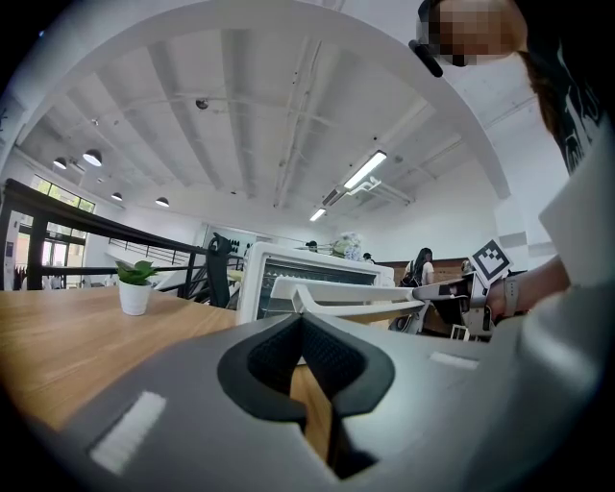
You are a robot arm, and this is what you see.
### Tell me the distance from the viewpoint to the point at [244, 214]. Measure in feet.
Its depth is about 18.6 feet.

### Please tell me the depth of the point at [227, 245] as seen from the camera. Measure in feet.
4.0 feet from the camera.

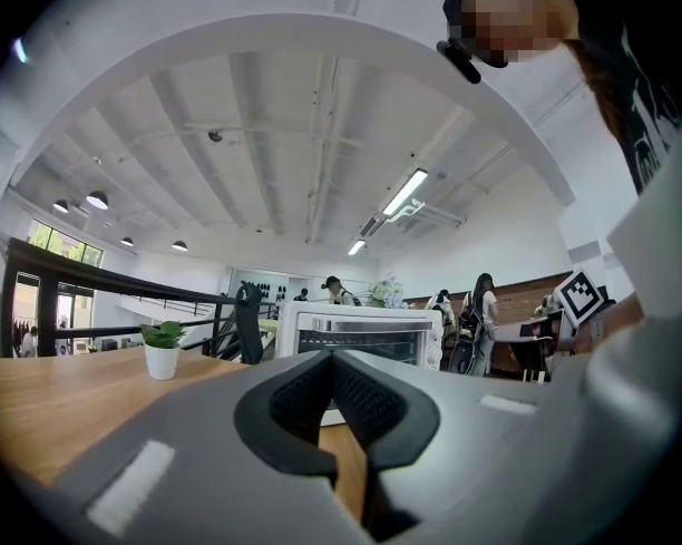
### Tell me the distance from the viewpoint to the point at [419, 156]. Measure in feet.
Its depth is about 7.5 feet.

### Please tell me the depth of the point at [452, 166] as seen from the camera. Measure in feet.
7.3 feet from the camera.

